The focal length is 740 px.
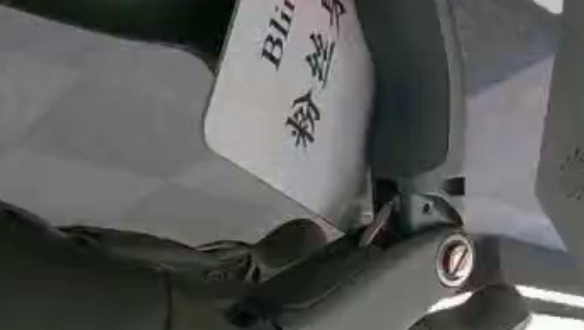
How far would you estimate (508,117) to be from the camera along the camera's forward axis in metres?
2.191

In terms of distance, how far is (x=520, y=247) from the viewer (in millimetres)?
3362

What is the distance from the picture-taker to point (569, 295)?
11.334ft

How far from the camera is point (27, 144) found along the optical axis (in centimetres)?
232.6

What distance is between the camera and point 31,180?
101.48 inches

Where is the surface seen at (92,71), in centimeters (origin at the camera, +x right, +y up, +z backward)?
(-49.8, 24.1, -195.0)

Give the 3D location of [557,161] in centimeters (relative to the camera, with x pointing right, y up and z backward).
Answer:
(47.6, 0.5, -126.2)

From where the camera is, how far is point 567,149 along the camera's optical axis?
4.102ft

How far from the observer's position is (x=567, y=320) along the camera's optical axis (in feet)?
11.256

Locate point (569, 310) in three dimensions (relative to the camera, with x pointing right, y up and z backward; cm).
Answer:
(134.5, -71.0, -344.3)

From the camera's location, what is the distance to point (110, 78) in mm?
1986

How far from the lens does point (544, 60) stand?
1850 millimetres
